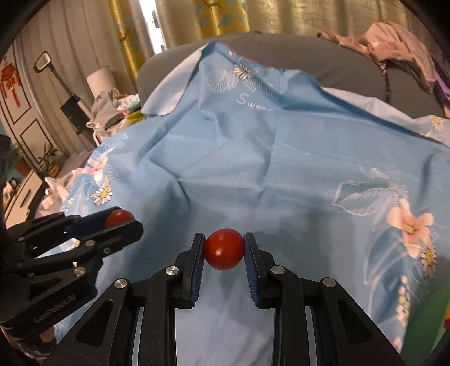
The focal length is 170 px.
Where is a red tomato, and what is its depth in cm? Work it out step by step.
Location: (224, 247)
Endpoints: (224, 228), (224, 270)
Apparent size = 270 - 228 = 42 px
Real size ≈ 2.8 cm
Depth = focal length × real size / apparent size = 170 × 2.8 / 42 = 11.3 cm
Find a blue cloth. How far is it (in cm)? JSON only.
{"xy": [256, 150], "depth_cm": 23.0}
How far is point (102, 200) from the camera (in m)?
0.25
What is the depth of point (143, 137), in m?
0.34
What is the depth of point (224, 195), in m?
0.20
